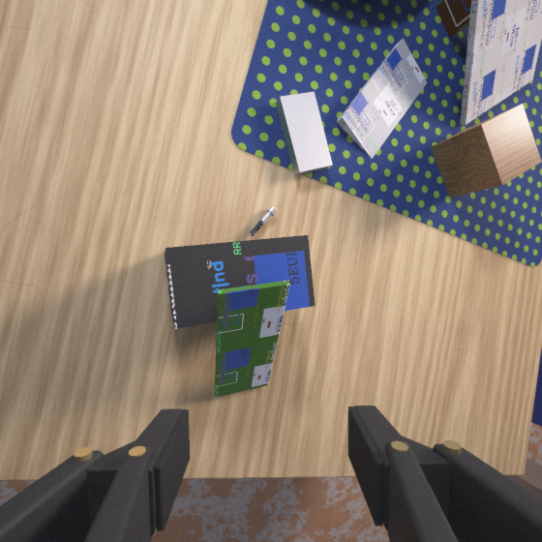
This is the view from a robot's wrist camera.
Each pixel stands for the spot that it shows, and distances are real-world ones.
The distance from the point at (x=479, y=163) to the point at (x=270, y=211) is 207 millimetres.
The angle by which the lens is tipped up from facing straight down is 19°.
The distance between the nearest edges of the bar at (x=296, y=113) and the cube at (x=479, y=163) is 128 millimetres.
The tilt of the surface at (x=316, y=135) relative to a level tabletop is 0°.
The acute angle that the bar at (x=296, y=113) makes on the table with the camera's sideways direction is 74°.
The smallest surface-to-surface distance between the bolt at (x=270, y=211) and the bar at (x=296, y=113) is 38 millimetres.
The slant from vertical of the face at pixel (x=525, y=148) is 90°.
